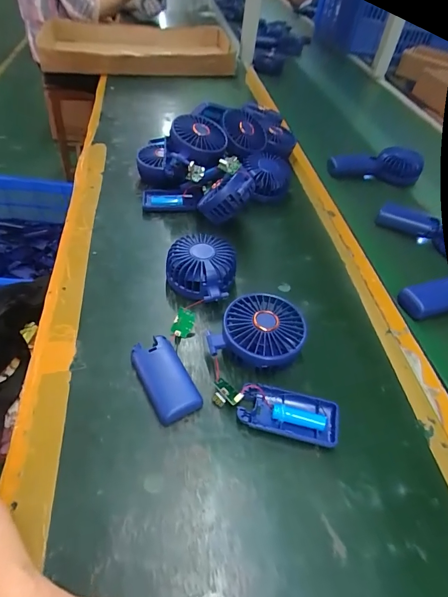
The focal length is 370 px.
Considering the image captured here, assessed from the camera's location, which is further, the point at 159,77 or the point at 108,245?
the point at 159,77

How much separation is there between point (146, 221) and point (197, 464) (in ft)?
1.220

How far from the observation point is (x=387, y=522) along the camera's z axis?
304mm

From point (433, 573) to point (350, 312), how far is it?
26.7cm

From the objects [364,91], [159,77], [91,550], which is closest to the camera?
[91,550]

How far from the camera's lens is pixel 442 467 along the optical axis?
0.335m

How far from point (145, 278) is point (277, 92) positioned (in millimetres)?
1060

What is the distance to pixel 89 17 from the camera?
4.178 feet

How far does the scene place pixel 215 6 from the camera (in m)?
1.896

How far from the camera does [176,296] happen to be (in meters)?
0.452

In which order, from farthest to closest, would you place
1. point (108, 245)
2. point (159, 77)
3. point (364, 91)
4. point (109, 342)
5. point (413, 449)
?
point (364, 91) → point (159, 77) → point (108, 245) → point (109, 342) → point (413, 449)

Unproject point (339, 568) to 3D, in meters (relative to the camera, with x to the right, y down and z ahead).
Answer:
(0.089, 0.207, 0.280)

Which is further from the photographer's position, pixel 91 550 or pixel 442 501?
pixel 442 501

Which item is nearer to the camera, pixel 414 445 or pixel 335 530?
pixel 335 530

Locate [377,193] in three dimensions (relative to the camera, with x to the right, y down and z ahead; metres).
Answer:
(0.305, -0.208, 0.726)

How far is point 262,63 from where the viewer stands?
3.932ft

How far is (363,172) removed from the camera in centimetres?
72.9

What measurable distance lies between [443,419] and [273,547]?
0.216m

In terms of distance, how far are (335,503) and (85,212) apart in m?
0.498

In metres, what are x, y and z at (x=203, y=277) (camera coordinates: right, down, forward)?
(-0.025, -0.025, 0.439)

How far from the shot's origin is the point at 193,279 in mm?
439

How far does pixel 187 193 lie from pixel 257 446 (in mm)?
407

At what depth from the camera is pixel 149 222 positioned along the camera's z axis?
0.562 meters
